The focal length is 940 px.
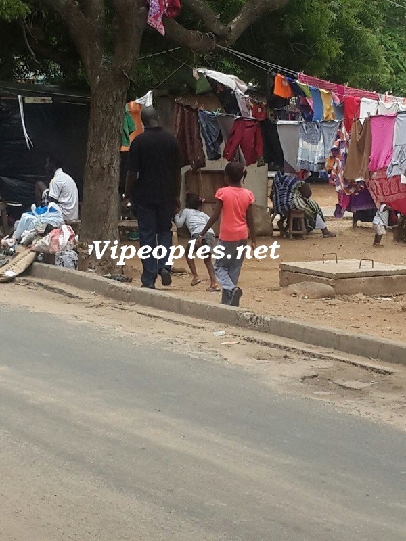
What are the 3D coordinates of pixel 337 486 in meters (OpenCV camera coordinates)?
(0.70, 1.13, 4.91)

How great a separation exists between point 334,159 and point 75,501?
37.6 ft

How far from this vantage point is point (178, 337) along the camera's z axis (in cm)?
862

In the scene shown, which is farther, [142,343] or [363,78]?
[363,78]

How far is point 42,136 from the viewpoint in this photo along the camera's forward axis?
1778 cm

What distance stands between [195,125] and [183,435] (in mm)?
10808

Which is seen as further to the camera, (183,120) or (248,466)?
(183,120)

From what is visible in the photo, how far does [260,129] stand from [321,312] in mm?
6695

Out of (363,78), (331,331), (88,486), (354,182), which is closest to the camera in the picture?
(88,486)

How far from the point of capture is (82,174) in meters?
18.6

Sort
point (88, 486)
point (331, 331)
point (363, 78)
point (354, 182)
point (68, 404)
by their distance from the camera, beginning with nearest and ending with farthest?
point (88, 486) < point (68, 404) < point (331, 331) < point (354, 182) < point (363, 78)

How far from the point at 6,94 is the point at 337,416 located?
12266 millimetres

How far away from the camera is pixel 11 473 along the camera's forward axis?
4934 mm

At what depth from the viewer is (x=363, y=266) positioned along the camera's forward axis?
464 inches

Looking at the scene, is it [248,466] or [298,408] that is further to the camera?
[298,408]

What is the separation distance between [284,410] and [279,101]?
1146 cm

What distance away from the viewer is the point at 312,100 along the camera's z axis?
49.2 ft

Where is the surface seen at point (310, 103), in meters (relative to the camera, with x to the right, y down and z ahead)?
(1.73, -2.68, 15.03)

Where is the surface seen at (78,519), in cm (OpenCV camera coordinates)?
(-58, 116, 437)

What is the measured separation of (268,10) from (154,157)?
13.6 feet

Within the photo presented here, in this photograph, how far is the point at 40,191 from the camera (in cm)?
1547

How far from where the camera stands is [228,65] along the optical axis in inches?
806

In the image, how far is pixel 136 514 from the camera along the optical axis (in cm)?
444
